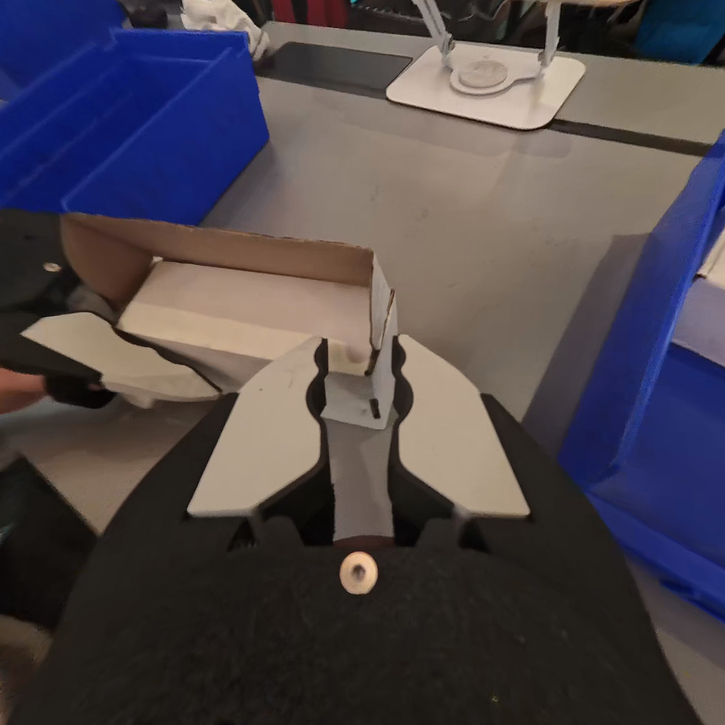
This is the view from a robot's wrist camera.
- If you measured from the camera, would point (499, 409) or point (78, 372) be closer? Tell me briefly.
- Between point (499, 409) and point (78, 372), the lens is nearest to point (499, 409).
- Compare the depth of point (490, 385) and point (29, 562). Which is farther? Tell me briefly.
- Of point (490, 385) and point (29, 562), the more remote from the camera is point (29, 562).
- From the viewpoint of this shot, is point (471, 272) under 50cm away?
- yes
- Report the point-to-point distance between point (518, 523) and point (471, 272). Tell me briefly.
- Point (518, 523) and point (471, 272) sit about 26.5cm from each other.
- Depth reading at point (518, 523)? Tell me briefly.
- The estimated depth of point (518, 523) from the camera is 6.0cm.
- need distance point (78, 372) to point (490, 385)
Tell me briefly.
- The vector from point (78, 372) to point (490, 385) has a length of 25.7cm.
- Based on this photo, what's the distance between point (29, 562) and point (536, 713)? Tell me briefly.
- A straight line from point (29, 562) to point (536, 713) would be 43.6cm long.
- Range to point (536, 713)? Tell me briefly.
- Point (536, 713) is at a depth of 3.7cm.
